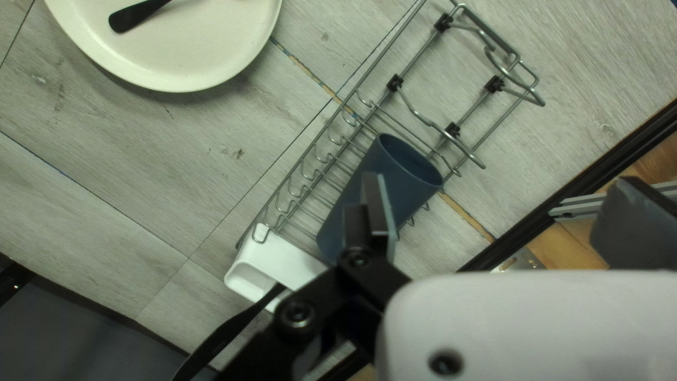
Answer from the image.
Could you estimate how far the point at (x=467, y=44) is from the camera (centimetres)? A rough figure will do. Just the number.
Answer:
42
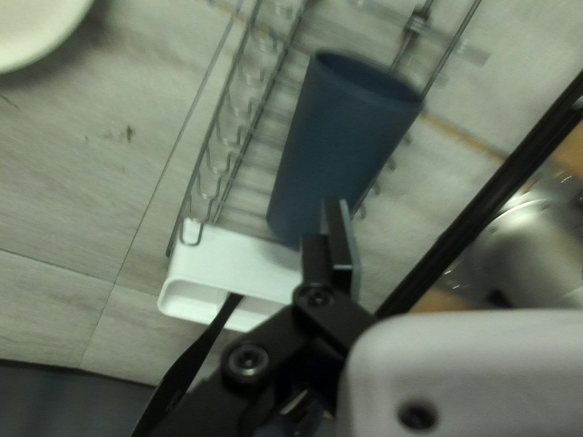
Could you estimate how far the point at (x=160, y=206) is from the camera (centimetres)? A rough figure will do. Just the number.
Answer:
45
